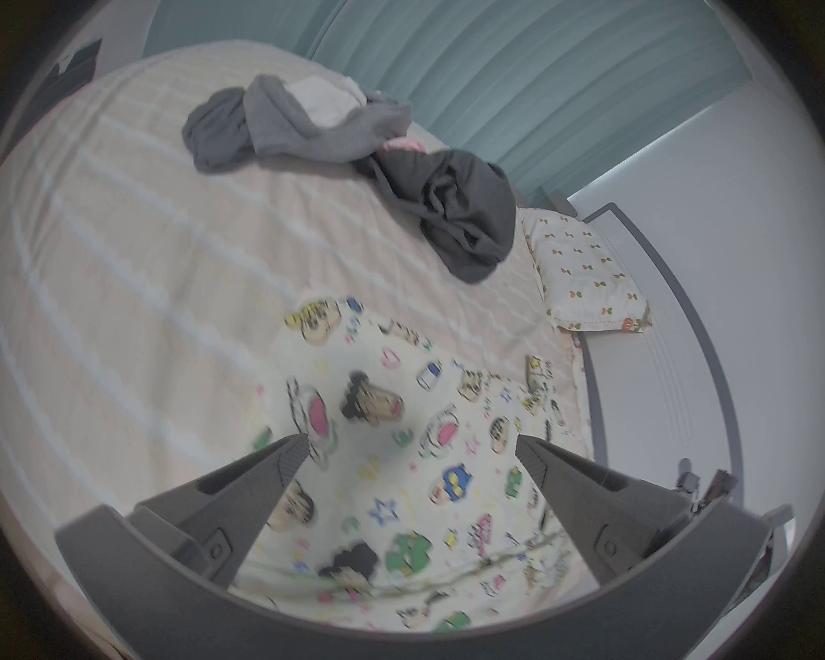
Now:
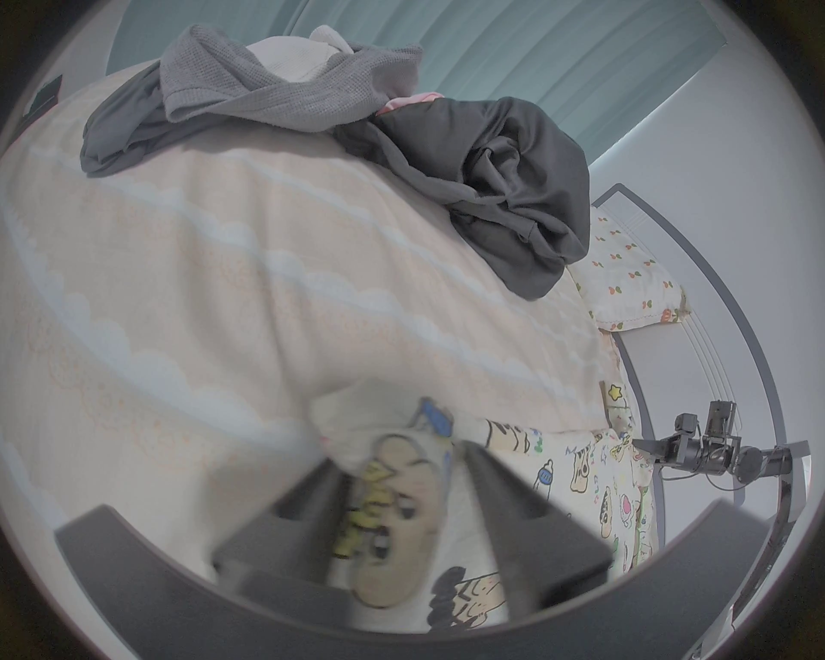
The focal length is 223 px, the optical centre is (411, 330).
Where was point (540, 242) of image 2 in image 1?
[464, 242]
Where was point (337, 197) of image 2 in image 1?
[344, 208]
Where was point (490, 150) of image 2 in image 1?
[435, 184]
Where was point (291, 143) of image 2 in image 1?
[321, 167]
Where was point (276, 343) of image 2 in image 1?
[311, 270]
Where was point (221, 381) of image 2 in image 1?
[290, 278]
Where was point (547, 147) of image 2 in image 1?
[473, 182]
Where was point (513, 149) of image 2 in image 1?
[452, 183]
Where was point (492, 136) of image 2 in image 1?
[440, 175]
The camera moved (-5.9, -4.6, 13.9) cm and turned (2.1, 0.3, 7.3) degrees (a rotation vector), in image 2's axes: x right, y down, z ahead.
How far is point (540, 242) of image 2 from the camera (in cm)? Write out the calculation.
In image 1: (464, 242)
Lens distortion: too large to triangulate
Depth by eye ≈ 18.1 cm
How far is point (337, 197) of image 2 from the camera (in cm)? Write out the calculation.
In image 1: (344, 208)
Lens distortion: too large to triangulate
Depth by eye ≈ 15.1 cm
